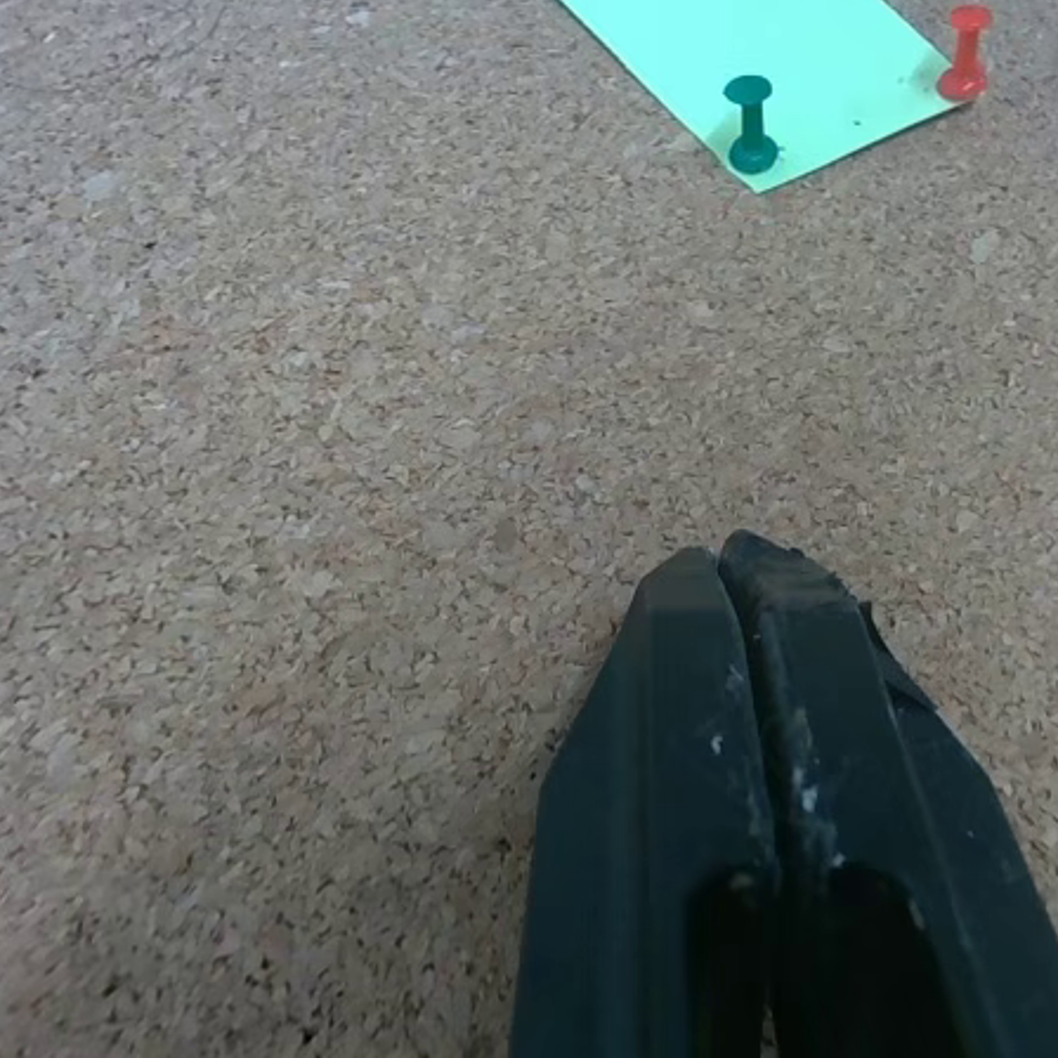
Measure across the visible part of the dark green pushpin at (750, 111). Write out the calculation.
Actual size ~ 1.4 cm
Edges: (748, 76), (754, 172)
Size in pixels = sqrt((754 - 748)**2 + (172 - 76)**2) = 96 px
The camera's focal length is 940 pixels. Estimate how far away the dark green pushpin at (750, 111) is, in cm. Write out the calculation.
Distance = focal length * actual size / size in pixels = 940 * 1.4 / 96 = 13.7 cm
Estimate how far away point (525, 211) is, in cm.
13.5
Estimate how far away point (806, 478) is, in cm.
11.4
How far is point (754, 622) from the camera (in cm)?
8.1
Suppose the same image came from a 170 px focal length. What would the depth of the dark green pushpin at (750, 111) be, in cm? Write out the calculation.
Distance = focal length * actual size / size in pixels = 170 * 1.4 / 96 = 2.5 cm
